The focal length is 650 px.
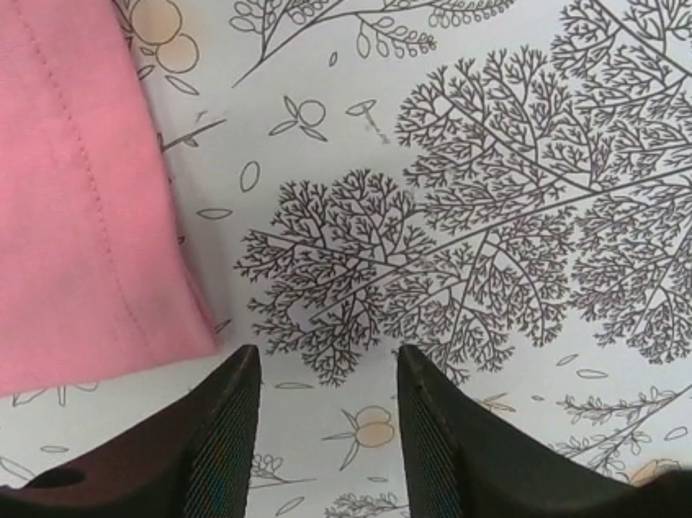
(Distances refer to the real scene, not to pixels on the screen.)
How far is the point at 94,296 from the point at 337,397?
69mm

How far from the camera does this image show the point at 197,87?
5.37 inches

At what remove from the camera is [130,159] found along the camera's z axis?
141mm

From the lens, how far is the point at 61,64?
131 mm

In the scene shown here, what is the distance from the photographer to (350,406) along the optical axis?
0.177m

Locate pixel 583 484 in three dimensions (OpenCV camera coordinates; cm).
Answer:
(2.7, 2.5, 7.2)

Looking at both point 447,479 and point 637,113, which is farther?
point 637,113

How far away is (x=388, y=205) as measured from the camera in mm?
152

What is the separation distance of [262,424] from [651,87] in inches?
5.06

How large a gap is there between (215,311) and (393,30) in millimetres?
79

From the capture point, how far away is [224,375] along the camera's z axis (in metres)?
0.122

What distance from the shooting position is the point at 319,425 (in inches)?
7.07

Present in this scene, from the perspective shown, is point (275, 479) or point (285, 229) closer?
point (285, 229)

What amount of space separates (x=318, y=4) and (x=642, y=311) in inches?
4.51

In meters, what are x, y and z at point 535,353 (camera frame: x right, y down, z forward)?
(0.052, 0.026, 0.175)

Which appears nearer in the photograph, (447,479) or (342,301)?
(447,479)

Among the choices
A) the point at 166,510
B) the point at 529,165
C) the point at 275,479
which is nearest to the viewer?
the point at 166,510

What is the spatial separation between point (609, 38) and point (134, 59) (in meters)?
0.101

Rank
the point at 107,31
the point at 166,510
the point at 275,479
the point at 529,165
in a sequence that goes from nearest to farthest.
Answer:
1. the point at 166,510
2. the point at 107,31
3. the point at 529,165
4. the point at 275,479

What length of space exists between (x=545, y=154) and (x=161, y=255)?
93 mm

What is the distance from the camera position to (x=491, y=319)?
0.169 metres

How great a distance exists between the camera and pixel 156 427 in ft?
0.309

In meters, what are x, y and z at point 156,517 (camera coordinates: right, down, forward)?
(-0.019, 0.026, 0.063)
